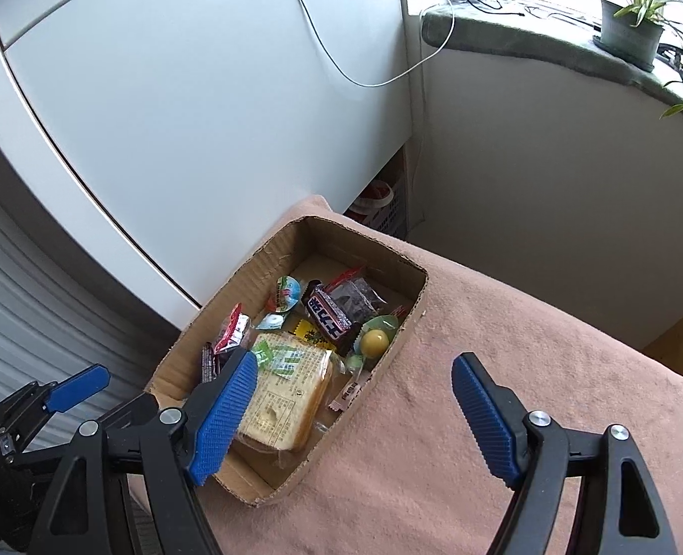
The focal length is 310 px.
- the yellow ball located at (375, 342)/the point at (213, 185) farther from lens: the point at (213, 185)
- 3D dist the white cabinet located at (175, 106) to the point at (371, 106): 382 mm
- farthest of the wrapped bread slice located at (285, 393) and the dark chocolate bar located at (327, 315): the dark chocolate bar
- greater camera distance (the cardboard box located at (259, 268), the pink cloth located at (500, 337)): the cardboard box
